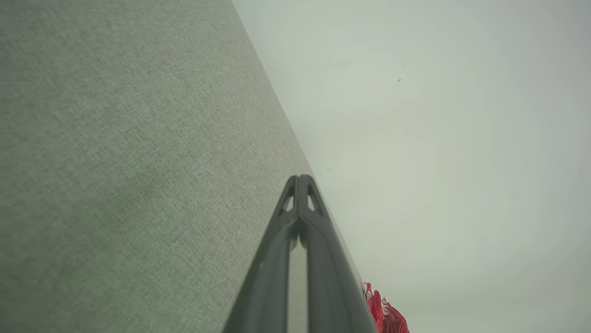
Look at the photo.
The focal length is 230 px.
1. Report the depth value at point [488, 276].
860 millimeters
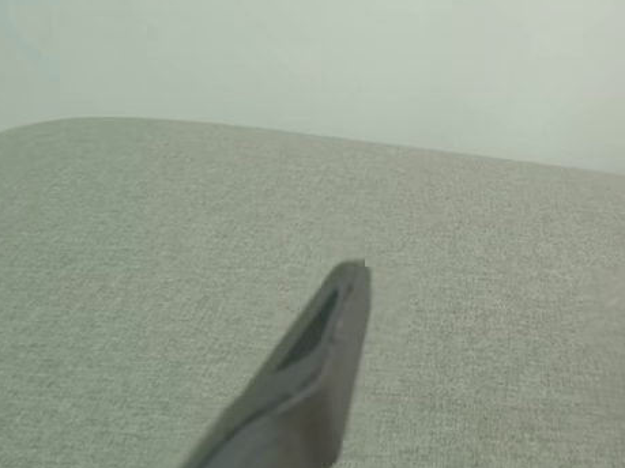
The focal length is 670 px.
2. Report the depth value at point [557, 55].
576 millimeters
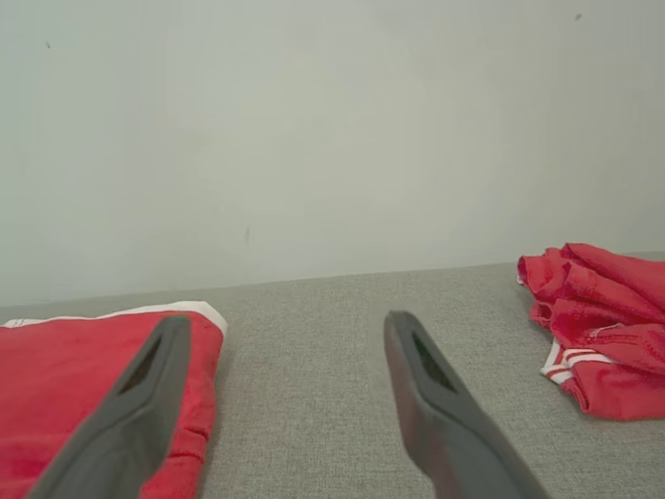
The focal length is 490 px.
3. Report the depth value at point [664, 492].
215 millimeters
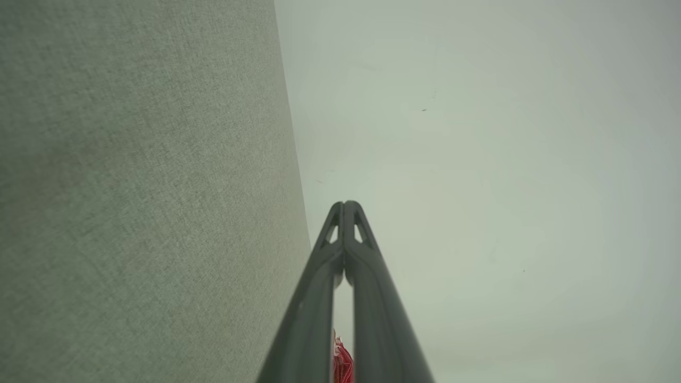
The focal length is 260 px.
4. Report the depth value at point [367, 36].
422 millimeters
